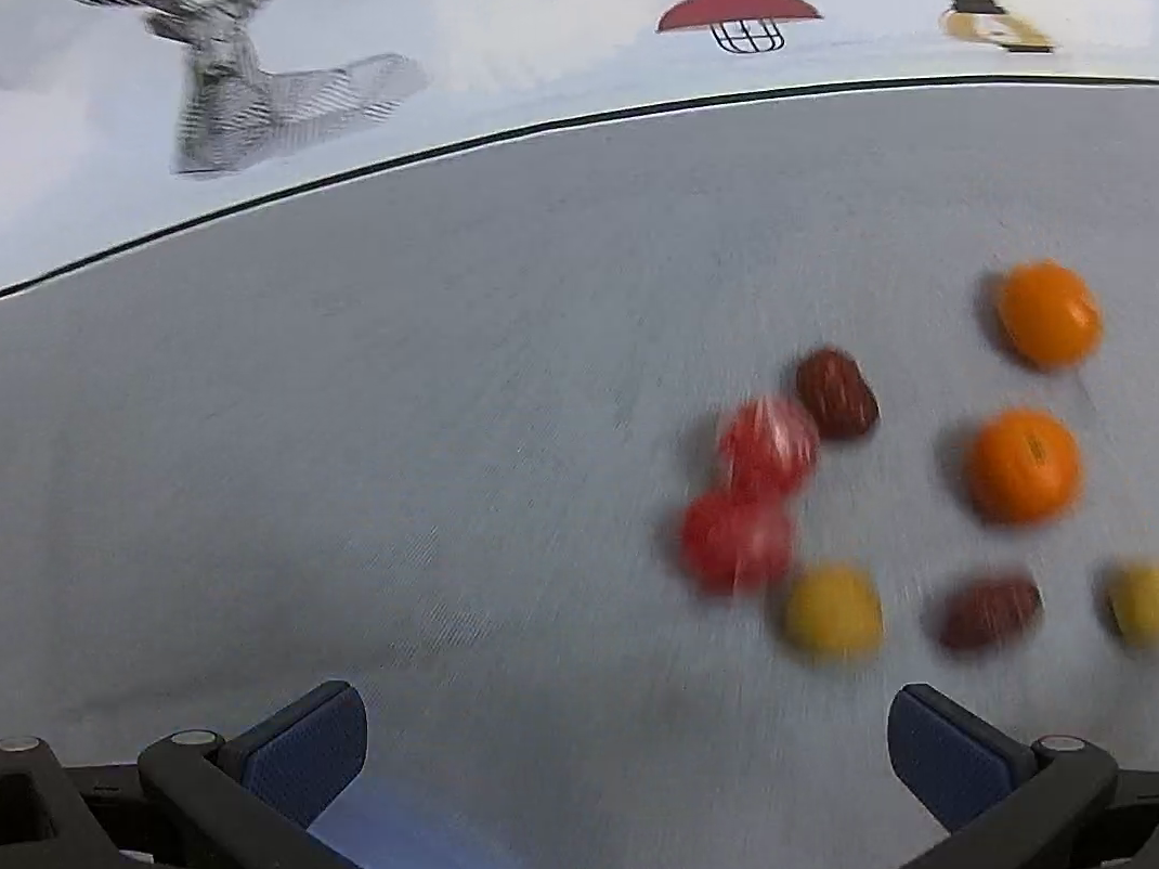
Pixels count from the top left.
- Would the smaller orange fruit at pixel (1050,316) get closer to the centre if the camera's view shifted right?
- yes
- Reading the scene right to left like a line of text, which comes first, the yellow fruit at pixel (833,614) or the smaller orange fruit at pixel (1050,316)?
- the smaller orange fruit
